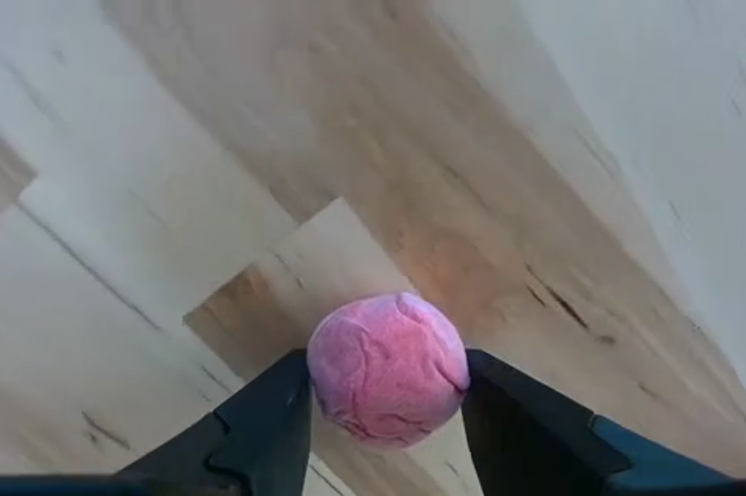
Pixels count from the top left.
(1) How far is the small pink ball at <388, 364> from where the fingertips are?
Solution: 1.6 cm
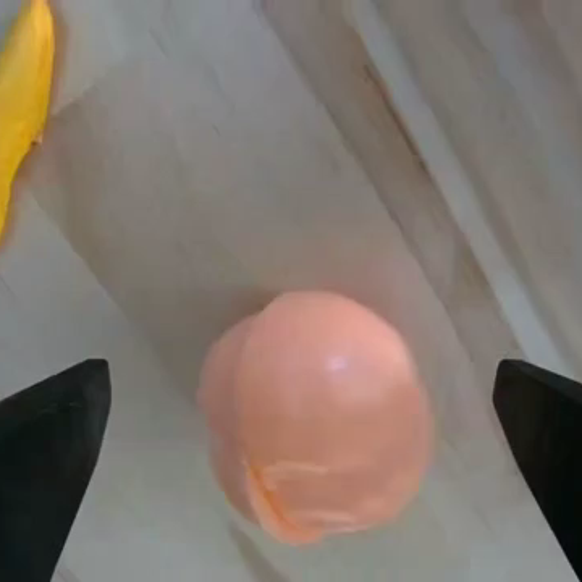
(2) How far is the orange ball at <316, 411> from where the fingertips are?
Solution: 0.5 cm
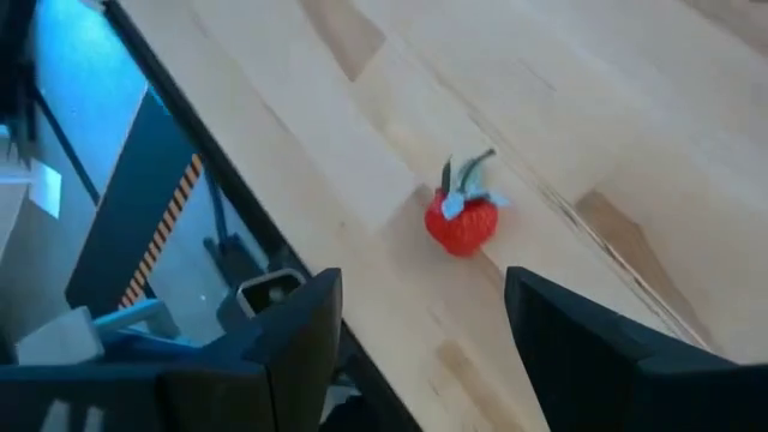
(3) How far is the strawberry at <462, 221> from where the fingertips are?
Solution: 7.1 cm
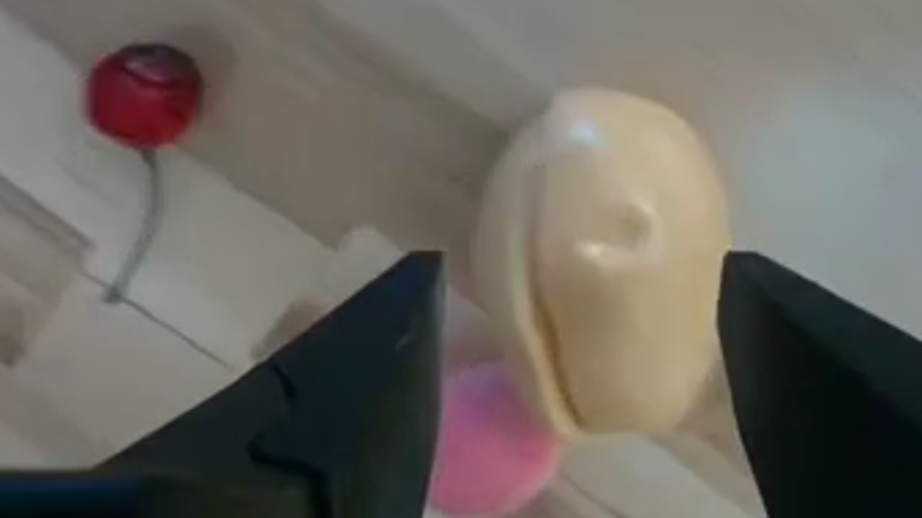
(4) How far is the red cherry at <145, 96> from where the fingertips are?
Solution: 9.5 cm
